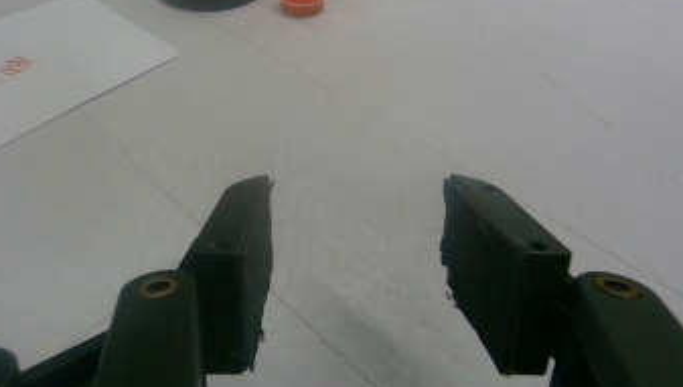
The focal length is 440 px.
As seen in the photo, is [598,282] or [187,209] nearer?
[598,282]

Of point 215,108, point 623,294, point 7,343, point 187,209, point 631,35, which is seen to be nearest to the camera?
point 623,294

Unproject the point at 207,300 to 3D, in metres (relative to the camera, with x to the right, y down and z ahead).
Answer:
(-0.023, 0.018, 0.073)

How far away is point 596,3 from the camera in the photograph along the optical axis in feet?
0.935

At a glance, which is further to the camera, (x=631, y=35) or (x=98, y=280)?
(x=631, y=35)

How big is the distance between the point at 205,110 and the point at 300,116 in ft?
0.143

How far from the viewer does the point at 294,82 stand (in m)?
0.214

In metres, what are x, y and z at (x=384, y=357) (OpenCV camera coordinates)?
(0.012, 0.049, 0.132)

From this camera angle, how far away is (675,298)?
0.503 ft

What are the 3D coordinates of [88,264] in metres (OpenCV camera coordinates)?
(-0.086, 0.024, 0.144)

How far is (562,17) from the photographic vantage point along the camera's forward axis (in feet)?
0.885

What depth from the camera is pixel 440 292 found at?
14.7cm

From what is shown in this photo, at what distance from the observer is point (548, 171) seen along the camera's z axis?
0.187 m

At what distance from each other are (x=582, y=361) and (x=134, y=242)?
137mm

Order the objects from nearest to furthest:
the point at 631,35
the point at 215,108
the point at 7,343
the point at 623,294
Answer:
1. the point at 623,294
2. the point at 7,343
3. the point at 215,108
4. the point at 631,35

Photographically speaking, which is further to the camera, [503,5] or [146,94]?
[503,5]

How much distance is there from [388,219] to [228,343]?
3.86 inches

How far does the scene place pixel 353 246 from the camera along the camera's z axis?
6.16 inches

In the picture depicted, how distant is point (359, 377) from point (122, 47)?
0.203 m

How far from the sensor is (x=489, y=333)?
0.274 ft

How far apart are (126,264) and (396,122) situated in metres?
0.124

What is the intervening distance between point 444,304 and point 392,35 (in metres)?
0.160

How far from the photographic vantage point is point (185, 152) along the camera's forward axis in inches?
7.07
